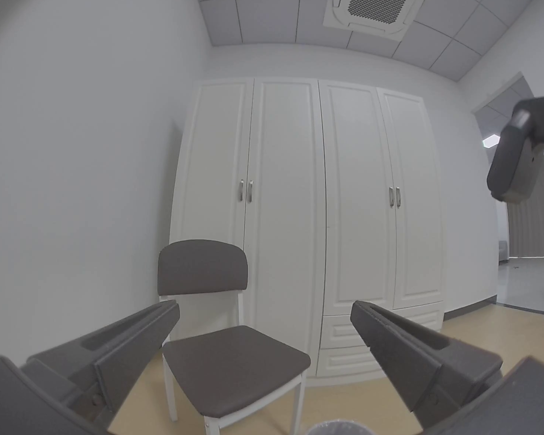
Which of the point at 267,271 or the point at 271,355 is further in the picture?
the point at 267,271

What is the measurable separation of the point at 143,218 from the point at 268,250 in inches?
29.65

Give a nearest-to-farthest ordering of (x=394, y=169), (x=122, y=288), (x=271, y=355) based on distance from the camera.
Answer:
1. (x=271, y=355)
2. (x=122, y=288)
3. (x=394, y=169)

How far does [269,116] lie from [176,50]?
1017mm

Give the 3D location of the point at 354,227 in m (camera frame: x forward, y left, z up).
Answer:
(0.927, -0.417, -0.051)

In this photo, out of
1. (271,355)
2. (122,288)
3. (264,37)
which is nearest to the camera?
(271,355)

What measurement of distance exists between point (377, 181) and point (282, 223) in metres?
0.565

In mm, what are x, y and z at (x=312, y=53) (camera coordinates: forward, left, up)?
(1676, -468, 1790)

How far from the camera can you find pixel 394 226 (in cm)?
92.8

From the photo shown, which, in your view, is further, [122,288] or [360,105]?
[360,105]

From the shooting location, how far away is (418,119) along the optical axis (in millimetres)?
995

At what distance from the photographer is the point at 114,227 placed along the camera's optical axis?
2.474ft

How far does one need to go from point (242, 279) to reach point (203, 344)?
1.017ft

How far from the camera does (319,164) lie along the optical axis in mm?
959

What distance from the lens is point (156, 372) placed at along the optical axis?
2.643ft

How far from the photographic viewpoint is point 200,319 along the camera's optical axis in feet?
2.875

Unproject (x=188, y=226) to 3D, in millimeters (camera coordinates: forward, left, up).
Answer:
(924, 424, -48)

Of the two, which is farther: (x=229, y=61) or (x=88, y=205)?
(x=229, y=61)

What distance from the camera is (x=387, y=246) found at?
918 millimetres

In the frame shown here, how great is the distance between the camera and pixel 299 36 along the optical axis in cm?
161.4

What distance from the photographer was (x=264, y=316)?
34.67 inches

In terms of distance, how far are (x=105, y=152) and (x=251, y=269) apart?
0.880 m

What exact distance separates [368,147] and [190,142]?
3.284 ft
